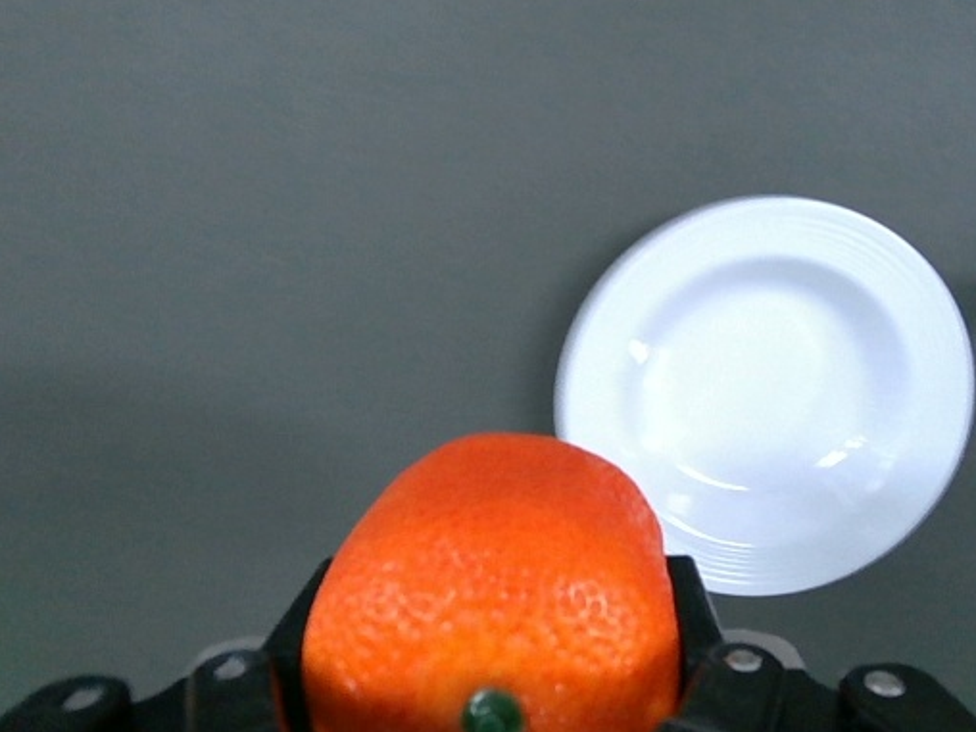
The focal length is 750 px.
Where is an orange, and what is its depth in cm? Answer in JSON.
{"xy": [494, 638], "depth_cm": 11.4}
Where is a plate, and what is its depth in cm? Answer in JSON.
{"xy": [767, 362], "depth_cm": 42.1}
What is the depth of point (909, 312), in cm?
39.4
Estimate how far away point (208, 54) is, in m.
0.39
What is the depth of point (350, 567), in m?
0.12
